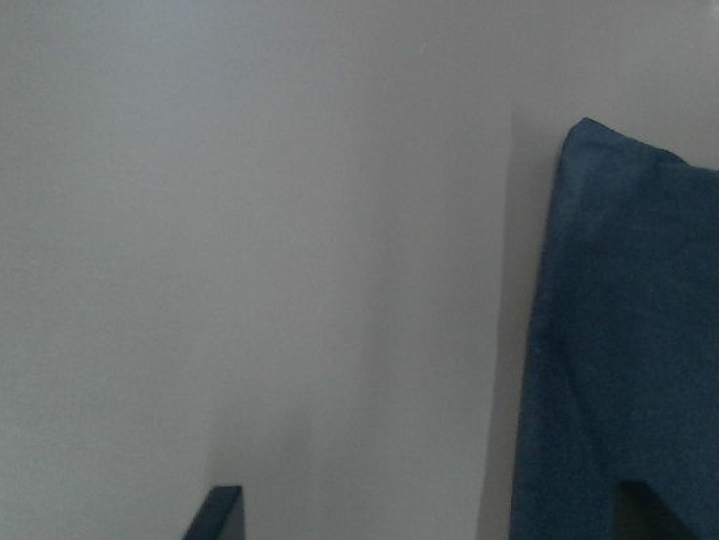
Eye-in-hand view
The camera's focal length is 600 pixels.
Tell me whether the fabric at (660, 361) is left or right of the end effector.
Right, that's it.
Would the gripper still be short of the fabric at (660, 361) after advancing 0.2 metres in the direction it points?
no
